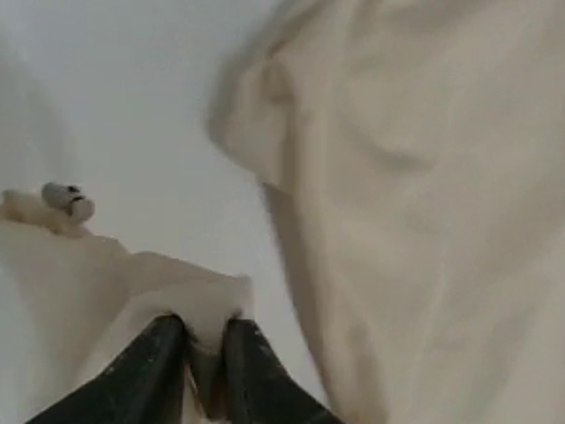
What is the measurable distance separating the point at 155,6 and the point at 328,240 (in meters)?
0.143

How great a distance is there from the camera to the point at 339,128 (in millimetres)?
379

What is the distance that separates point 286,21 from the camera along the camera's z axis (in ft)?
1.194

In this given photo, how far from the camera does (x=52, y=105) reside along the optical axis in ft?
1.141

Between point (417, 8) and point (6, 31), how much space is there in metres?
0.197

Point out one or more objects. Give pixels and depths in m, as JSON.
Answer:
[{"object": "trousers", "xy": [468, 166], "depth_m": 0.396}]

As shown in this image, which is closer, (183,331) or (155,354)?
(155,354)

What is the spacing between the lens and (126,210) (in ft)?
1.193

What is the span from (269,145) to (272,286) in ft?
0.238

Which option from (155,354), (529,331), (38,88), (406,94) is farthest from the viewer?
(529,331)

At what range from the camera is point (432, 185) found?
394 mm

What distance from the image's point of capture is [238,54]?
0.362m

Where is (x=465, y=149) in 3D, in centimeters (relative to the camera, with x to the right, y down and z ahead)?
(9.4, -3.2, 39.4)

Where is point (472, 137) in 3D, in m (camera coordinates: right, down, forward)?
(0.098, -0.038, 0.394)

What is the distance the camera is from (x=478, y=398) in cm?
42.2

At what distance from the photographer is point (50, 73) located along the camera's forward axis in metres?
0.345

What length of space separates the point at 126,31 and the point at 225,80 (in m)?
0.052

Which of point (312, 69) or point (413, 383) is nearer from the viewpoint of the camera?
point (312, 69)
